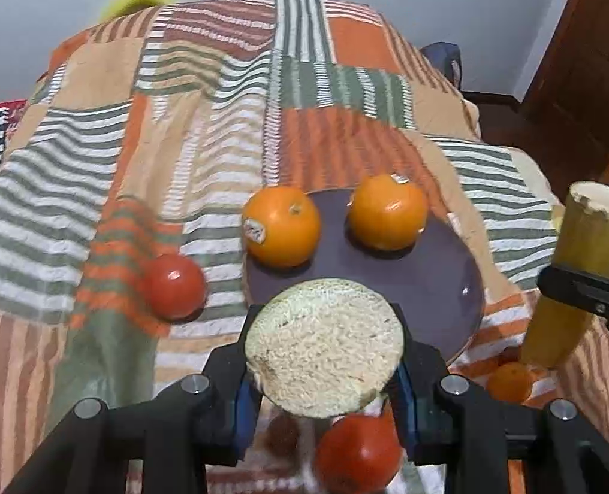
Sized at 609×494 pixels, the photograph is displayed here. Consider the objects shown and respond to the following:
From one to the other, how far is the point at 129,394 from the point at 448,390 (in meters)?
0.195

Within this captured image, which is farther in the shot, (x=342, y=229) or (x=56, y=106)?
(x=56, y=106)

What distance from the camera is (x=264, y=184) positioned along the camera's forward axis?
0.345 metres

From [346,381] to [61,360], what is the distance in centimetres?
22.5

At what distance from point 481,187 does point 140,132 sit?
394 mm

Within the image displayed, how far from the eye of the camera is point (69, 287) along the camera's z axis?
0.245 metres

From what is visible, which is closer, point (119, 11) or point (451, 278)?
point (451, 278)

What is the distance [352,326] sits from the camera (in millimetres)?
95

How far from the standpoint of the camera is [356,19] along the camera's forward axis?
0.603 metres

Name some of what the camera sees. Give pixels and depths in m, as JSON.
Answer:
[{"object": "striped patchwork cloth", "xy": [85, 193], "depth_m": 0.309}, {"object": "dark purple plate", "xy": [440, 289], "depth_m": 0.289}, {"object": "tomato", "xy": [173, 284], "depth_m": 0.243}, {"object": "dark plum", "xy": [282, 433], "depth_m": 0.204}]

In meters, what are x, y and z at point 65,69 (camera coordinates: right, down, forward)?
(-0.336, -0.235, 0.387)

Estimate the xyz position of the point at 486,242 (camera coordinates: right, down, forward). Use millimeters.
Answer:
(181, -3, 337)

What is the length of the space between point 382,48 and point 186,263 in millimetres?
526

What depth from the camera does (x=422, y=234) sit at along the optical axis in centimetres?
32.5

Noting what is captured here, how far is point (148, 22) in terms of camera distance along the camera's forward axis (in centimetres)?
43.4

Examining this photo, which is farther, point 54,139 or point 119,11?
point 119,11

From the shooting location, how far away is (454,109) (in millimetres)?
541

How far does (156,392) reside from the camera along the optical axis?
0.699 feet
